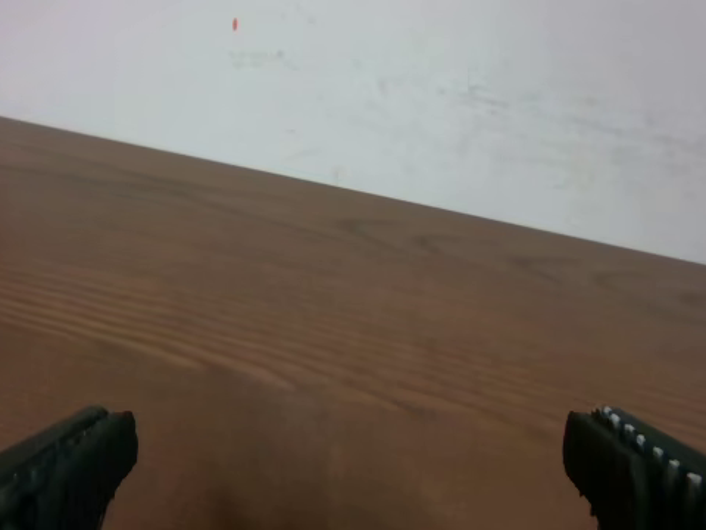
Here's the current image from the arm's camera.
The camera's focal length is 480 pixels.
- fingertip approach distance the wooden side board at (352,343): 24.9 cm
